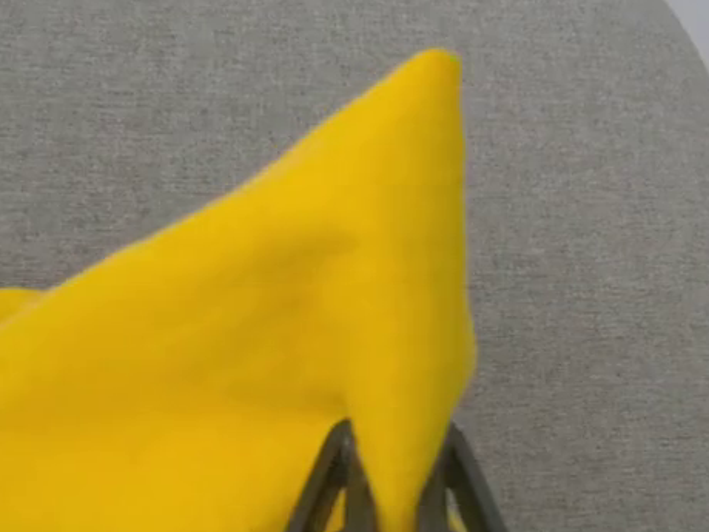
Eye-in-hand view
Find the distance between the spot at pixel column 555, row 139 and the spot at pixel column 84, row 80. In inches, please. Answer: 6.7 inches
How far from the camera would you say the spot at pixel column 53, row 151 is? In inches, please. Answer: 10.0 inches
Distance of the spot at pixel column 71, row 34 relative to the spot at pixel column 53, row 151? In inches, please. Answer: 2.2 inches
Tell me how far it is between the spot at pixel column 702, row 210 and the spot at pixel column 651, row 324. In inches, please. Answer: 2.5 inches
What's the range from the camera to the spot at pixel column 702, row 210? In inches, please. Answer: 11.5 inches
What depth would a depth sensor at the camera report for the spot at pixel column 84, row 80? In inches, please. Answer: 10.7 inches
